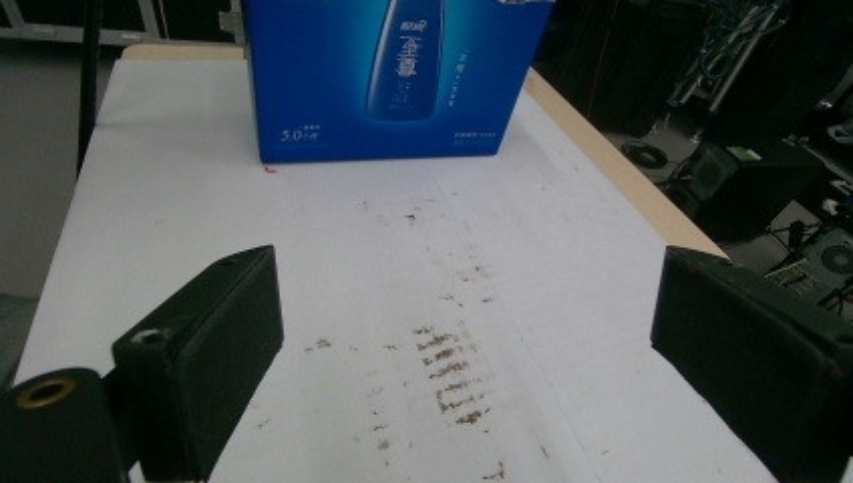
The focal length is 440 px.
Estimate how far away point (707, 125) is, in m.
2.171
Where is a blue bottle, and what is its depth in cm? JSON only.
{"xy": [407, 59], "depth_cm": 36.7}
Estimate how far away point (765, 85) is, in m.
1.904
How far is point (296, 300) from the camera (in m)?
0.304
